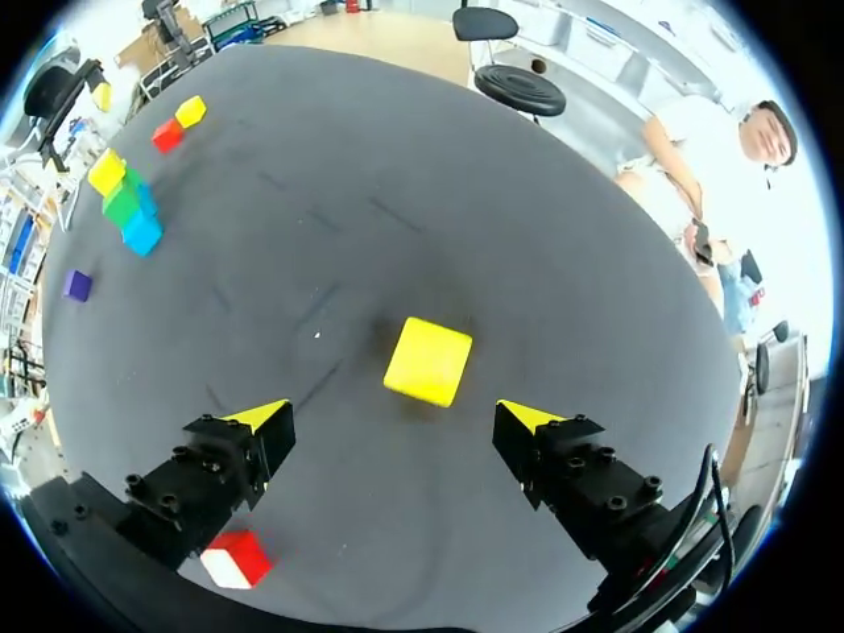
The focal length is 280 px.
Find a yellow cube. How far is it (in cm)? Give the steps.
Location: (431, 352)
Endpoints: (415, 397), (439, 326)
Span in the image = sqrt((439 - 415)^2 + (397 - 326)^2) = 75 px
Real span ≈ 3.1 cm
Depth = focal length * real span / span in the image = 280 * 3.1 / 75 = 11.6 cm
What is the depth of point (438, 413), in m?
0.134
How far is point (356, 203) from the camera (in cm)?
17.3
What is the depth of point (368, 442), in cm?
13.0
